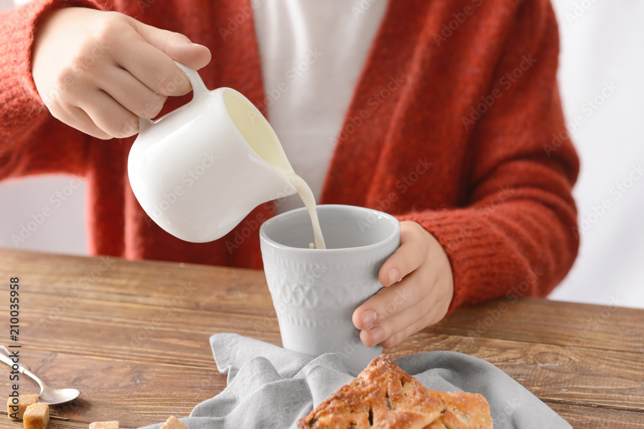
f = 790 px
(1) How far off is the gray ceramic cup @ [326, 276] from whoever took this picture?
Solution: The range from the camera to the gray ceramic cup @ [326, 276] is 47.2 cm.
(2) Give me the range from the camera to the white ceramic pitcher.
Solution: The camera depth at the white ceramic pitcher is 44.6 cm.
(3) Distance from the gray ceramic cup @ [326, 276] to the cup rim @ [330, 250]?
Solution: The 3D distance between the cup rim @ [330, 250] and the gray ceramic cup @ [326, 276] comes to 1.7 cm.
(4) Which is closer to where the photo was taken from, the surface at [63, 302] or the cup rim?
Solution: Between the cup rim and the surface at [63, 302], the nearer to the camera turns out to be the cup rim.
(5) Who is nearer to the camera, the surface at [33, 360] or the surface at [80, 282]?
Solution: Comparing the surface at [33, 360] and the surface at [80, 282], the smaller distance from the camera belongs to the surface at [33, 360].
